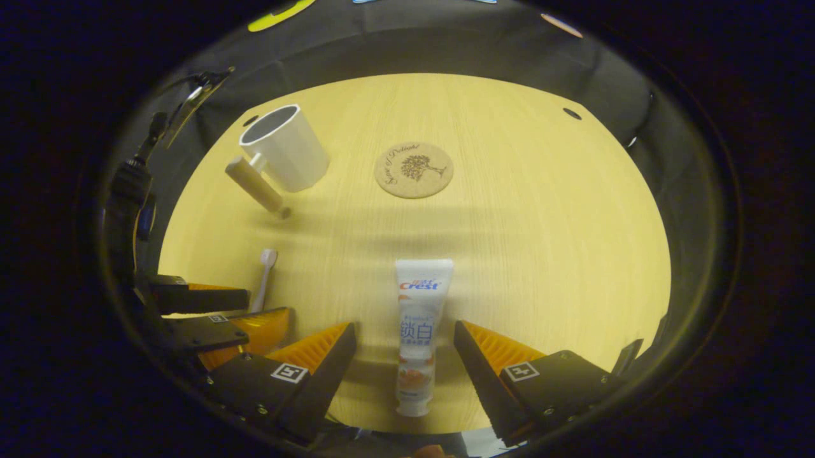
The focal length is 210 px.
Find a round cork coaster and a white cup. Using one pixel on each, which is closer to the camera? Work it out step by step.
Round cork coaster: at (414, 166), depth ≈ 22.2 cm
White cup: at (281, 145), depth ≈ 14.6 cm
Compare the depths: 14.6 < 22.2
Answer: white cup
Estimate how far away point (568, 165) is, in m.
0.22
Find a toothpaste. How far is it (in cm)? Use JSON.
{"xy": [423, 274], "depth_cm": 16.2}
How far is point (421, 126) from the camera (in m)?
0.26
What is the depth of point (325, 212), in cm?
20.5
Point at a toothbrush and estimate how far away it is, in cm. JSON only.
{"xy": [270, 253], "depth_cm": 18.3}
